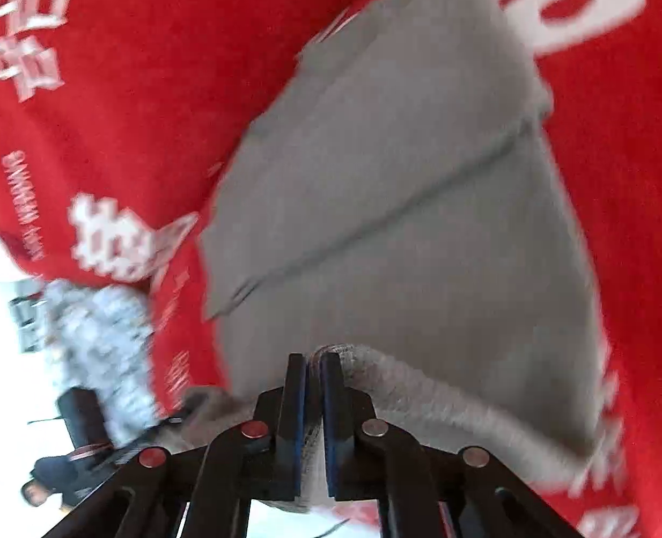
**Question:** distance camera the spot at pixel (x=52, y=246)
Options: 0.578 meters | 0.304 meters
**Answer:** 0.578 meters

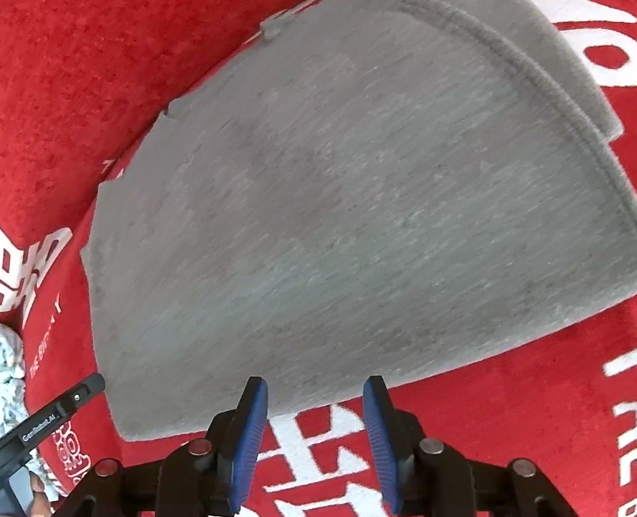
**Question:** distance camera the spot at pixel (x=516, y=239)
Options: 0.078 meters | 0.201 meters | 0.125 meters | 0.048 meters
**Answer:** 0.125 meters

